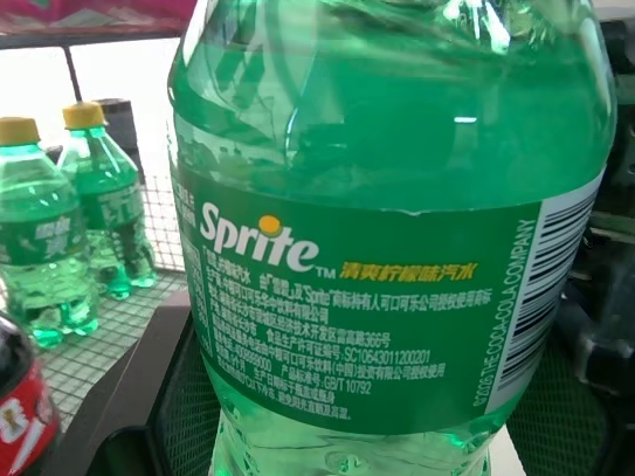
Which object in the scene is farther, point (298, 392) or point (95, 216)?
point (95, 216)

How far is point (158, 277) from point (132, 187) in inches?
3.77

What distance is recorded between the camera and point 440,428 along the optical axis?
6.2cm

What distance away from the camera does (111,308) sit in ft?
1.278

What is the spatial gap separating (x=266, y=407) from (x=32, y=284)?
1.012ft

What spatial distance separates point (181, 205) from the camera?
6.0 cm

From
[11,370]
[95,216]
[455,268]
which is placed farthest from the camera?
[95,216]

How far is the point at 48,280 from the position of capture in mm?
313

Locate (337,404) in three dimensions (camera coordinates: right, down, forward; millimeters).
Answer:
(3, 21, 59)

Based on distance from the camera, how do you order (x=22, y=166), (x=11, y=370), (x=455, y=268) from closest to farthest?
(x=455, y=268), (x=11, y=370), (x=22, y=166)

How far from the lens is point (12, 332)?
6.92 inches

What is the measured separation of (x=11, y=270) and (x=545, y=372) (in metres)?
0.334

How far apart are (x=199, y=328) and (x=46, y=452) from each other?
0.164 meters

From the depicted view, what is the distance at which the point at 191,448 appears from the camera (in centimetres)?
6.7

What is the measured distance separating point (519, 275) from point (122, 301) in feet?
1.314

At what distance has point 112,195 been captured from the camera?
1.193 ft

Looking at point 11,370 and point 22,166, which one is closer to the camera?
point 11,370

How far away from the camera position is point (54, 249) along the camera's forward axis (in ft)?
1.016

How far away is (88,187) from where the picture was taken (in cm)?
35.3

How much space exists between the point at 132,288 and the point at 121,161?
0.361ft

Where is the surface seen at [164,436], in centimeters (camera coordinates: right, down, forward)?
(-2.0, 2.6, 5.9)

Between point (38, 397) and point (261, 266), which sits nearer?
point (261, 266)

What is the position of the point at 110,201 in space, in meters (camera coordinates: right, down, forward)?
(-0.164, -0.029, 0.363)
